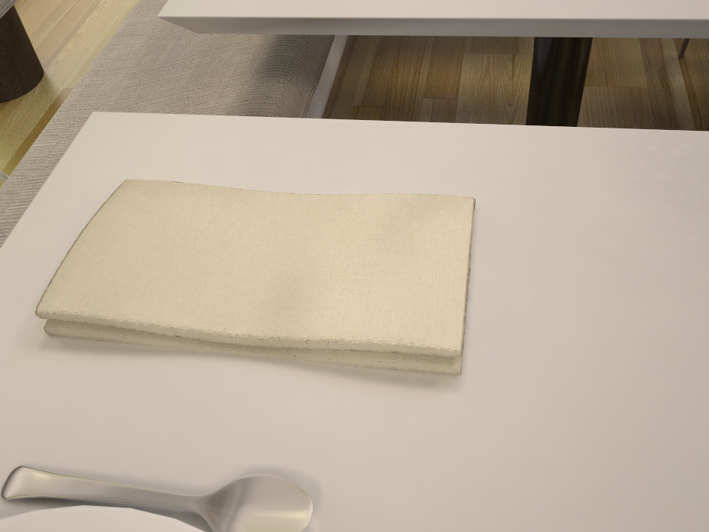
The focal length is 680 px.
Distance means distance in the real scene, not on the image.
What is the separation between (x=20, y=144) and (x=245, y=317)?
5.53 feet

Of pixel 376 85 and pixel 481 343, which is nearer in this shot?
pixel 481 343

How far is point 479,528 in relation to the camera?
0.35 meters

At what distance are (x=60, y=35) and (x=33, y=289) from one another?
202 cm

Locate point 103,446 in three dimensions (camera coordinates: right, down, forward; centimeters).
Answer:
(-15, 10, 40)

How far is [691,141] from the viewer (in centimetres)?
51

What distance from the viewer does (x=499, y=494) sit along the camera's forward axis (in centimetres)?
36

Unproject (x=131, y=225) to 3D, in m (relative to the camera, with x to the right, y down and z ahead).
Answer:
(-0.16, -0.03, 0.48)

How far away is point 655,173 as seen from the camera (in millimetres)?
492

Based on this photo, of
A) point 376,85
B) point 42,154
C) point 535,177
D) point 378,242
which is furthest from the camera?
point 376,85

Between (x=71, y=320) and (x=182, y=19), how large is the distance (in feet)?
1.33

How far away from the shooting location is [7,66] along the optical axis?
192 cm

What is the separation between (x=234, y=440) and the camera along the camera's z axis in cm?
39

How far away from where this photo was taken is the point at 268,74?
1042mm

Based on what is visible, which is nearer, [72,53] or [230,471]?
[230,471]

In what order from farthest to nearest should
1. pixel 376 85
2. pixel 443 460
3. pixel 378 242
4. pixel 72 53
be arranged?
1. pixel 72 53
2. pixel 376 85
3. pixel 378 242
4. pixel 443 460

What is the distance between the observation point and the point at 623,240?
0.46 meters

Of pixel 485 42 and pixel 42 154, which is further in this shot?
pixel 485 42

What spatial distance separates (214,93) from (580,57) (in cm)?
64

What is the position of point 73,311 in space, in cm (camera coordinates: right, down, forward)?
(-18, 3, 44)

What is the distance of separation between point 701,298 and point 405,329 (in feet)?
0.62

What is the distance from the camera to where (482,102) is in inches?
69.2

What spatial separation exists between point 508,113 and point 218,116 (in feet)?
4.16
